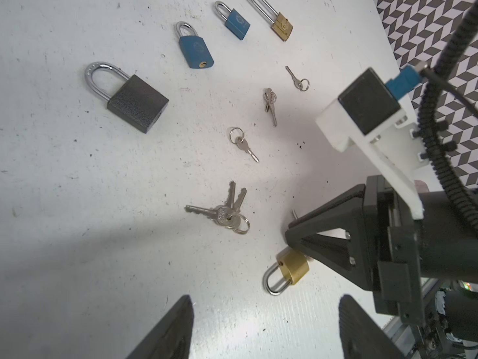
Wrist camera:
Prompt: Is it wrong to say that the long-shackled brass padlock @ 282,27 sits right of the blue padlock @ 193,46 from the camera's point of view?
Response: No

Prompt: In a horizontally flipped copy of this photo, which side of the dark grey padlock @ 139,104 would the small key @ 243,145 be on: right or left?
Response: Left

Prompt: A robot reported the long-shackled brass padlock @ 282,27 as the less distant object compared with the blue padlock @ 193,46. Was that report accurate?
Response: No

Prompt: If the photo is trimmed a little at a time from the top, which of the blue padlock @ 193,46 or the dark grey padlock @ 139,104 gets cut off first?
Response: The blue padlock

